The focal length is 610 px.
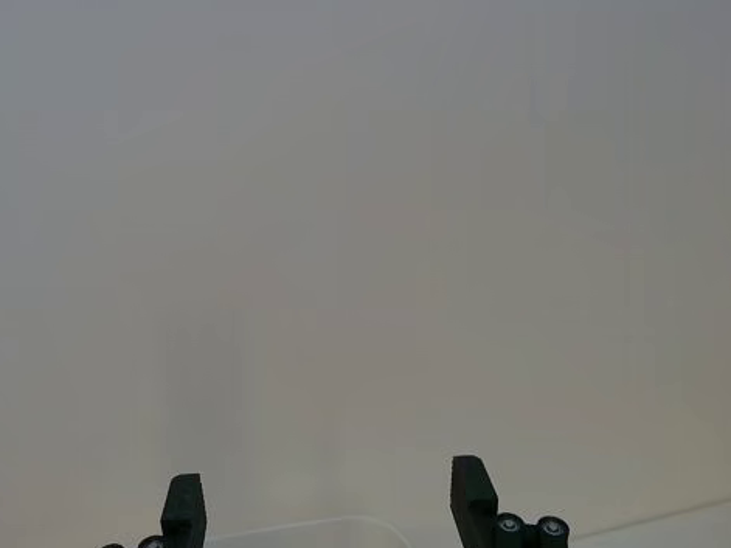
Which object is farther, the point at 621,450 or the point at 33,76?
the point at 621,450

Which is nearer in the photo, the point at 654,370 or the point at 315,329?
the point at 315,329

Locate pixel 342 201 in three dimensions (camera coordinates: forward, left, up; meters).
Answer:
(0.322, 0.013, 0.038)

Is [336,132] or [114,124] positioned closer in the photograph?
[114,124]

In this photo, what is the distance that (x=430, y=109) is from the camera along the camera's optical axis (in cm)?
31.8

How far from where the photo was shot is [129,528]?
358 millimetres

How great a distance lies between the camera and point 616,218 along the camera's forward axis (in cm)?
38.0

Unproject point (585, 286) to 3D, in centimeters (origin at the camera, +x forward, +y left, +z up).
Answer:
(39.2, -13.6, -0.8)

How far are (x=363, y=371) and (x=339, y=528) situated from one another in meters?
0.091

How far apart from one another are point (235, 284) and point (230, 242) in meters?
0.024

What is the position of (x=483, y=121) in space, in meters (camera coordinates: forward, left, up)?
(0.330, -0.062, 0.080)

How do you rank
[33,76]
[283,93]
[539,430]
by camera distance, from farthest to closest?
[539,430]
[283,93]
[33,76]

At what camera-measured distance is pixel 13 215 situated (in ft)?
0.898

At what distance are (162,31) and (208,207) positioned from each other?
8.3 centimetres

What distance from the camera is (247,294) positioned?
0.325m

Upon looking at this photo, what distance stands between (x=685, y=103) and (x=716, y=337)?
0.174 metres

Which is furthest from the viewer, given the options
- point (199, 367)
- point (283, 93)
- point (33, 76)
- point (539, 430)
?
point (539, 430)

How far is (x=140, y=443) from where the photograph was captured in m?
0.339

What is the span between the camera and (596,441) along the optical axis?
449 mm

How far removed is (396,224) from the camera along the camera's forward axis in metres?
0.337

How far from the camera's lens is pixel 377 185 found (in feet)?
1.066

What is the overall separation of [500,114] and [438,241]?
75 millimetres

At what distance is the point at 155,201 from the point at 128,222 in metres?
0.018
